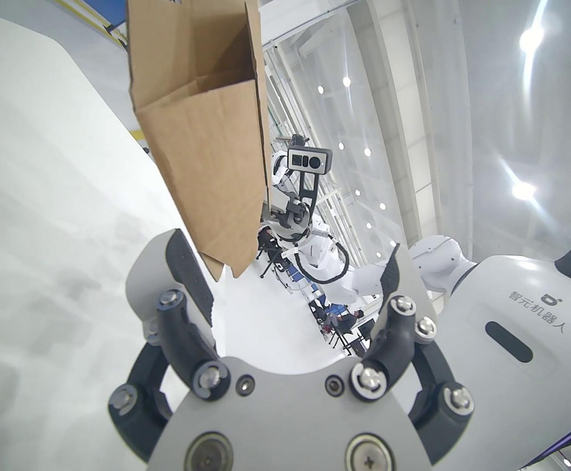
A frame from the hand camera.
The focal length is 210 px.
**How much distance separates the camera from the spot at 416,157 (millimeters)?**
around 4566 mm

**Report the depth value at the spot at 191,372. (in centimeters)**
around 6 cm

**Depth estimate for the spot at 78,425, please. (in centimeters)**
around 14 cm

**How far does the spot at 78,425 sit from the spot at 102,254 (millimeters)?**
around 171 mm

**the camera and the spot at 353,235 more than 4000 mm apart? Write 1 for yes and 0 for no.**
1

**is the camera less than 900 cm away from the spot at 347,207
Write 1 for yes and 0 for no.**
1

